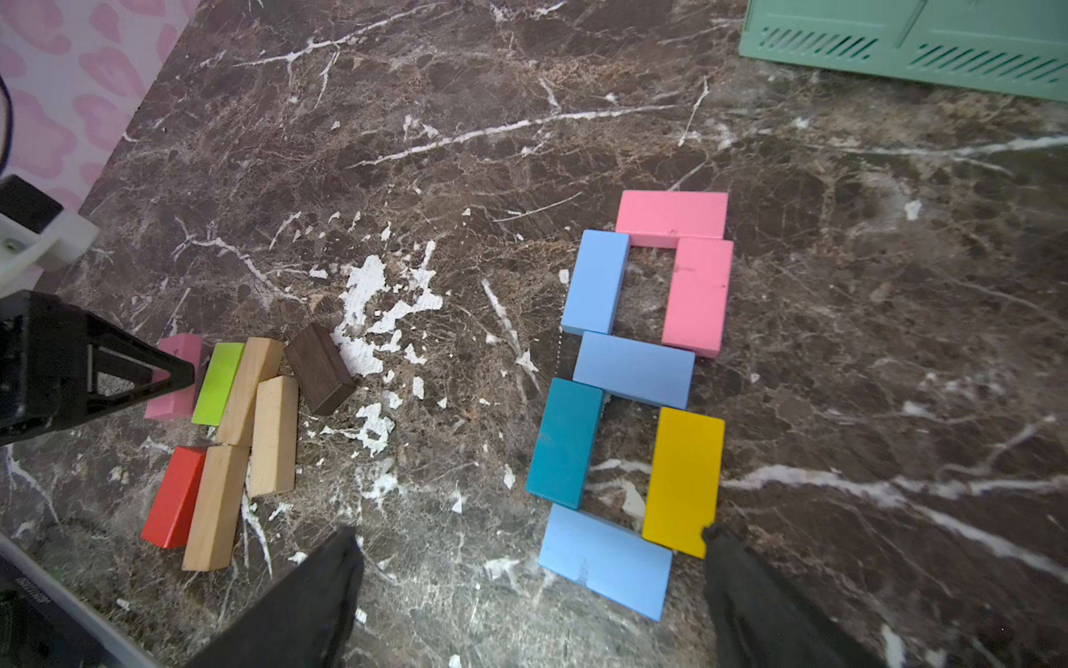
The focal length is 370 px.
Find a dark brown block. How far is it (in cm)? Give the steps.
Position in the image: (320, 371)
Opposite edges: (300, 331), (337, 407)
Span in pixels = √((337 − 300)² + (407 − 331)²) = 85 px
Real span ≈ 6.3 cm
Depth = focal length × real span / span in pixels = 370 × 6.3 / 85 = 27.4 cm
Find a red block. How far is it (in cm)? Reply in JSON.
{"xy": [174, 496], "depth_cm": 27.0}
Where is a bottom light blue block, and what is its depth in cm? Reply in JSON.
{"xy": [605, 570], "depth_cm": 18.0}
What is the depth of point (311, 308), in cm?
30.4
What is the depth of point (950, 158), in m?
0.202
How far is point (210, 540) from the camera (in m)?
0.250
